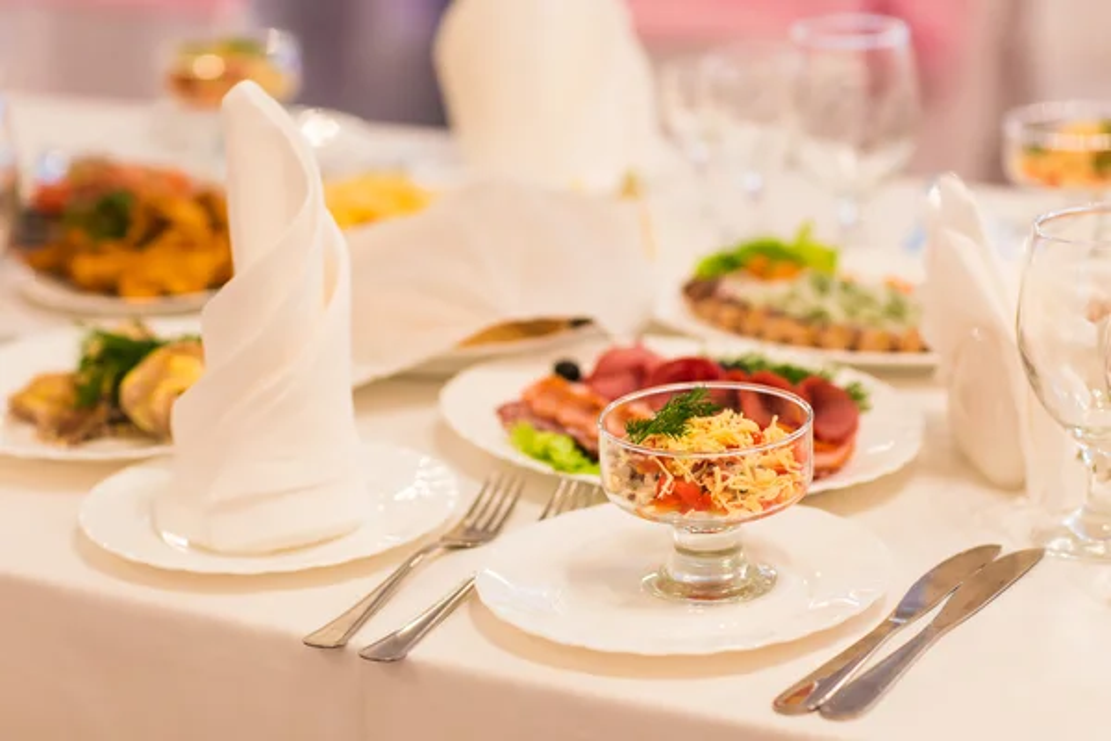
(1) What's the camera's distance to the spot at (763,58) in cm? Leave out the unit.
Solution: 175
(2) What is the depth value of the silver fork @ (461,591) in cm? Leave out the unit.
Solution: 115
(3) Give me the direct distance from the folded white napkin @ (269,362) to the silver fork @ (461,591). I need it in cm. Leave out the unit.
Solution: 15
(4) How far is it from the wine glass @ (854,106) over to the white dinner plate @ (517,375) in cm? Leave out the unit.
Solution: 37
